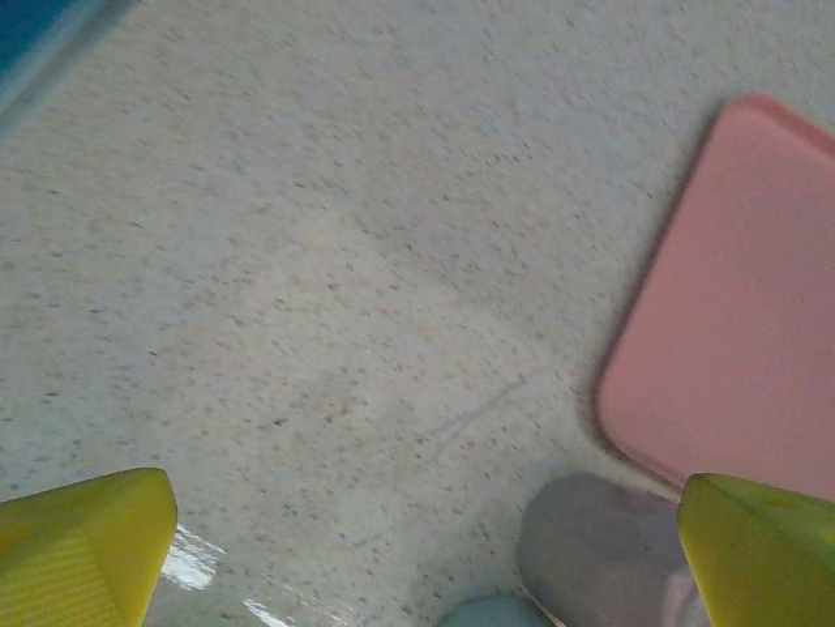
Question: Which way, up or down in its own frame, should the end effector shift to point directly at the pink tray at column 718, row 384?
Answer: It's down.

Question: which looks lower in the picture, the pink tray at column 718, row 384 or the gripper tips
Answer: The gripper tips are lower in the picture.

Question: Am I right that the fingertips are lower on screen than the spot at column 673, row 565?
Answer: No.

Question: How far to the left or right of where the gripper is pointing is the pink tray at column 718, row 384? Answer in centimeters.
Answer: Close to 18.4 cm to the right.

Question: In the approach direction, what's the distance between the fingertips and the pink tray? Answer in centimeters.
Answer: 19.8 cm more.

